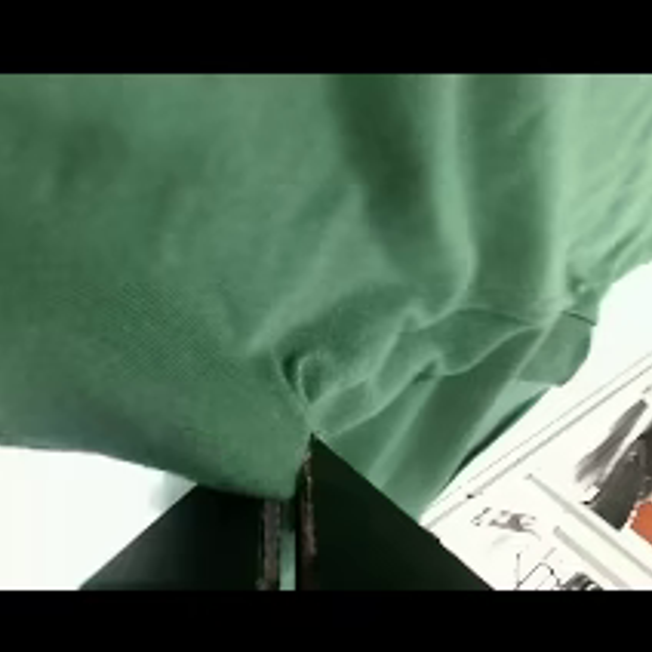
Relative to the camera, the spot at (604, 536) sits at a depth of 0.382 m.
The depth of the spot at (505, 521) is 0.387 m.
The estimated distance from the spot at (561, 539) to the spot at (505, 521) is 0.030 m.
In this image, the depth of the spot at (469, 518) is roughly 0.383 m.
